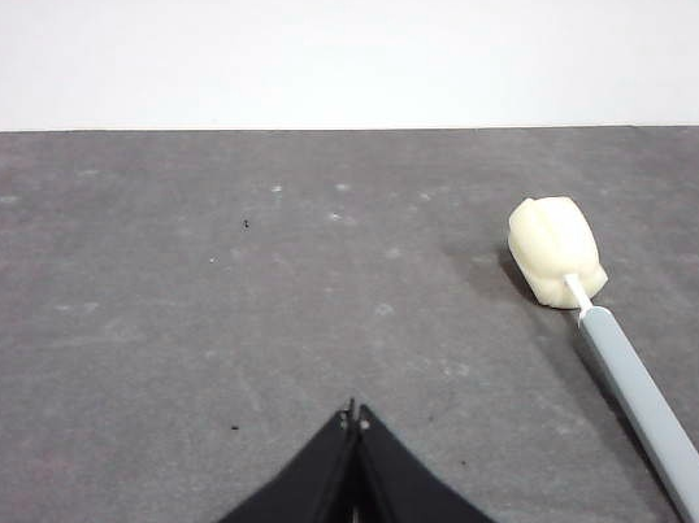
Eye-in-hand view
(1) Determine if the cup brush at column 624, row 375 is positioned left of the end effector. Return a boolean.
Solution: False
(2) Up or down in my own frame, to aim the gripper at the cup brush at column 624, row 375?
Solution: Down
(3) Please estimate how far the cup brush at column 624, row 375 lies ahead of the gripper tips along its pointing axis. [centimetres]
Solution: 16 centimetres
